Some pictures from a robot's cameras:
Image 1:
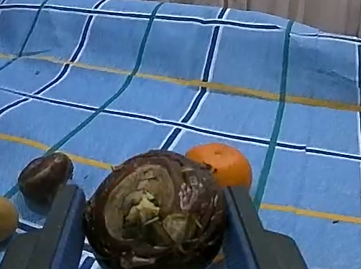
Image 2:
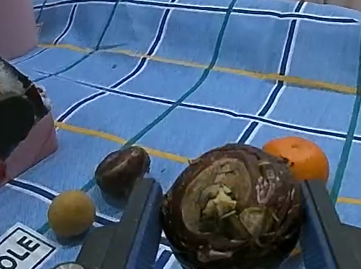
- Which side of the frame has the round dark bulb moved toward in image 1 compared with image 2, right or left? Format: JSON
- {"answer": "left"}
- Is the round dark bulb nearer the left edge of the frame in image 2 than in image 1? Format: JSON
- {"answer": "no"}
